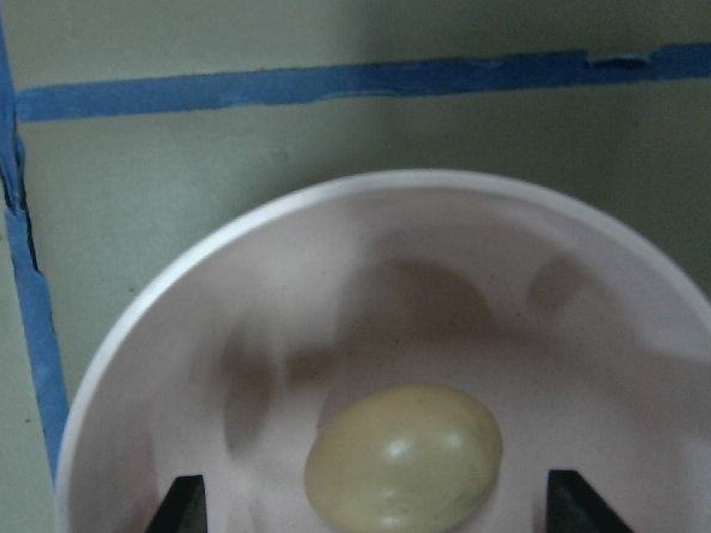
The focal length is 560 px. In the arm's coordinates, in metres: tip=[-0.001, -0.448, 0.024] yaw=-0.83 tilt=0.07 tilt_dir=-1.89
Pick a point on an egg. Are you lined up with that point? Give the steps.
Egg: pixel (404, 466)
Going straight down, the gripper lands at: (371, 488)
Error right in the picture ≈ 0.008 m
Error up in the picture ≈ 0.010 m
Picture right, in the arm's axes = (cos(yaw), sin(yaw)) = (cos(-0.83), sin(-0.83)) = (0.675, -0.738)
Picture up, in the arm's axes = (-sin(yaw), cos(yaw)) = (0.738, 0.675)
Move = error right * picture right + error up * picture up = 0.008 * (0.675, -0.738) + 0.010 * (0.738, 0.675) = (0.013, 0.001) m
New position = tip + move = (-0.001, -0.448) + (0.013, 0.001) = (0.012, -0.447) m
Length of the move = sqrt(0.013^2 + 0.001^2) = 0.013 m
Lined up (within 0.02 m)? 0.013 < 0.02, so yes
